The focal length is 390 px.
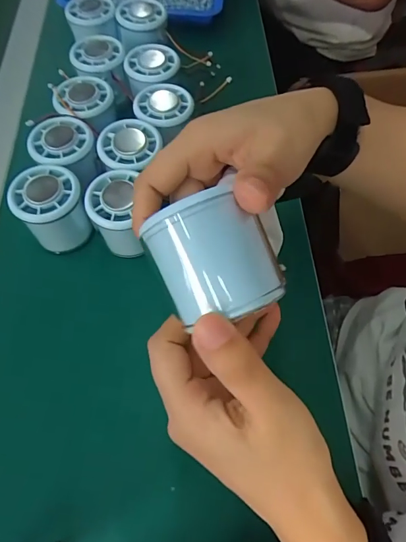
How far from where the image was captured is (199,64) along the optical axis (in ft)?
1.506

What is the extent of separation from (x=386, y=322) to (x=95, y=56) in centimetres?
41.3

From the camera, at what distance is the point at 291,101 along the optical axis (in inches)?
8.97

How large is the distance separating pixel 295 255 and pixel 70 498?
0.860 feet

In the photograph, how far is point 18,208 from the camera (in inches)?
12.20

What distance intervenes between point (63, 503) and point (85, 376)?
0.091m

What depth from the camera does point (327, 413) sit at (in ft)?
0.920

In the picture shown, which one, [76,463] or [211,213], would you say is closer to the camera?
[211,213]

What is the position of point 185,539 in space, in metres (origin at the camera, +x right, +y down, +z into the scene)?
(-0.011, 0.174, 0.252)

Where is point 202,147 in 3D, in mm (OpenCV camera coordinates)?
(0, -65, 204)

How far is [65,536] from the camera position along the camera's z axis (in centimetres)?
25.6

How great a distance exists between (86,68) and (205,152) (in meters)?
0.272

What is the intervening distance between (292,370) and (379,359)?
135 mm

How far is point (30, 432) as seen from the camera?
0.938ft

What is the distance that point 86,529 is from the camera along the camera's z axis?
0.259 metres

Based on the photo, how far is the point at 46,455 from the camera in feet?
0.917

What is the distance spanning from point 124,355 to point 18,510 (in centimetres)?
12.9

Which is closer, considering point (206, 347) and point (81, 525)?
point (206, 347)

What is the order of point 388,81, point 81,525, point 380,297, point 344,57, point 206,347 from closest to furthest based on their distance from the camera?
point 206,347
point 81,525
point 380,297
point 388,81
point 344,57

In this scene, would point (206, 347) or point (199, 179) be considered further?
point (199, 179)

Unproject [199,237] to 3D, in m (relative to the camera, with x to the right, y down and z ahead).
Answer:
(-0.002, -0.015, 0.172)

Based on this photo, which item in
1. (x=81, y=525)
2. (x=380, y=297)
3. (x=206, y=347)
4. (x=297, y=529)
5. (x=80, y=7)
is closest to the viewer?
(x=206, y=347)

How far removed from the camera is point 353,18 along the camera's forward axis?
638 mm
